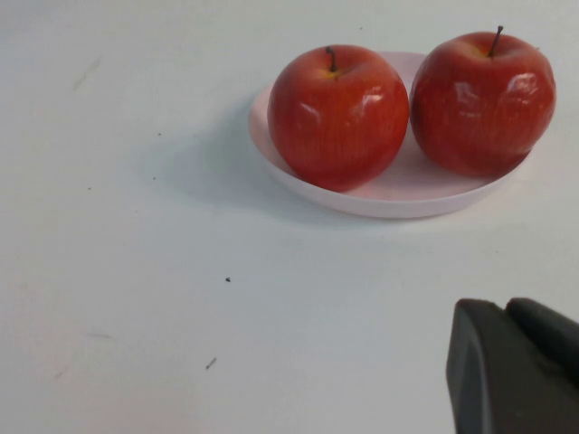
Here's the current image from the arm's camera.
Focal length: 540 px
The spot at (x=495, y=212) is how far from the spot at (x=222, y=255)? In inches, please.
About 6.1 in apart.
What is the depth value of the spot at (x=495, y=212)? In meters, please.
Around 0.312 m.
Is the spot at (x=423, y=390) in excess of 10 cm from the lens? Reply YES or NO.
YES
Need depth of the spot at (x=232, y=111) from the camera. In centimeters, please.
41.2 cm from the camera.
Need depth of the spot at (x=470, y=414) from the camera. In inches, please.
That's 3.8 in.
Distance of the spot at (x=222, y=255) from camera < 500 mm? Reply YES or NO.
YES
